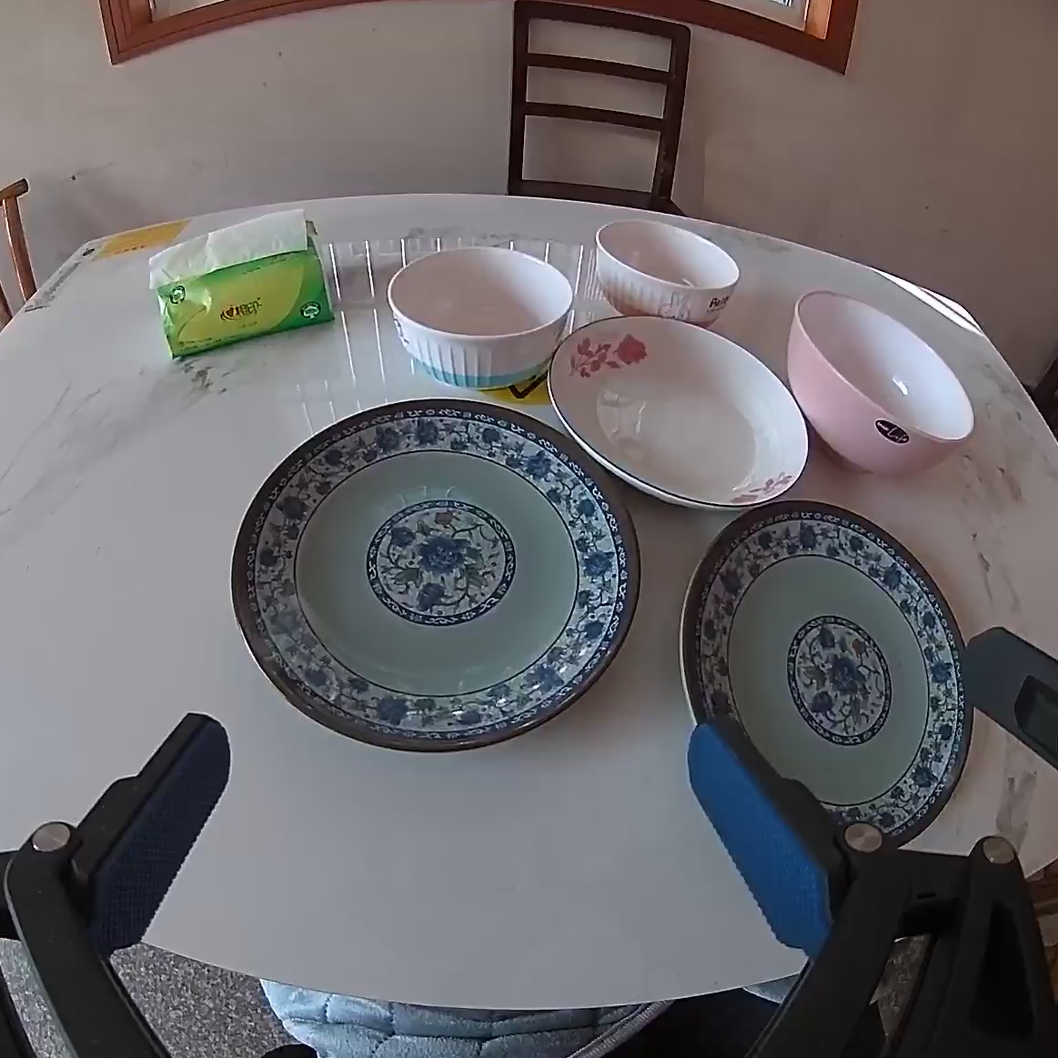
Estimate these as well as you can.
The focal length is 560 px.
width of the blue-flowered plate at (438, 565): 19.6 cm
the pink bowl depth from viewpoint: 31.9 cm
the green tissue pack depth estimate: 35.6 cm
